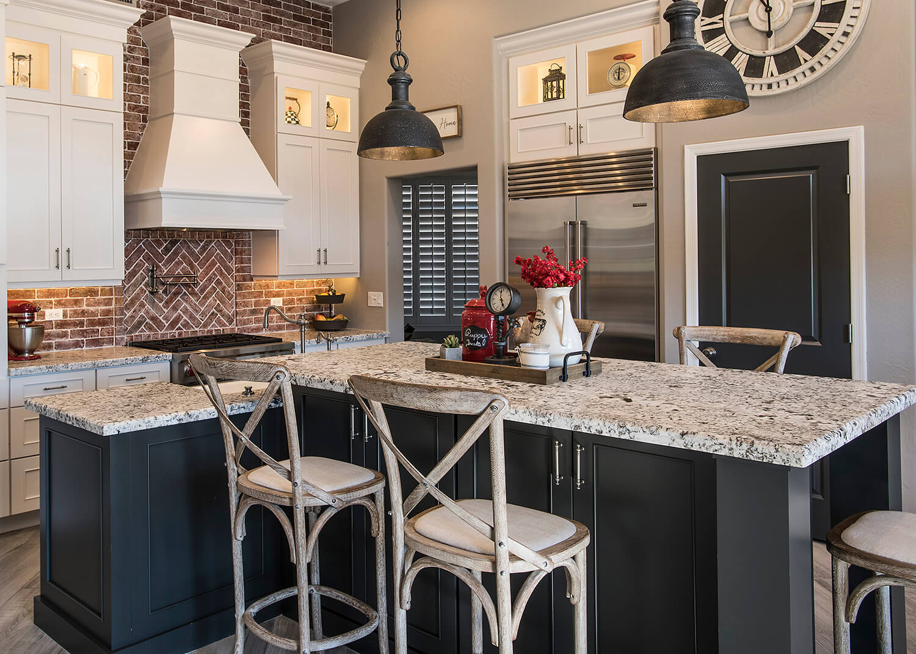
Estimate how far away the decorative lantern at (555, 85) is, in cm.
477.3
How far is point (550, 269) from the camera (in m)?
2.48
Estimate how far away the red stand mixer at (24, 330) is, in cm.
423.4
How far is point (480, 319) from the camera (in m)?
2.69
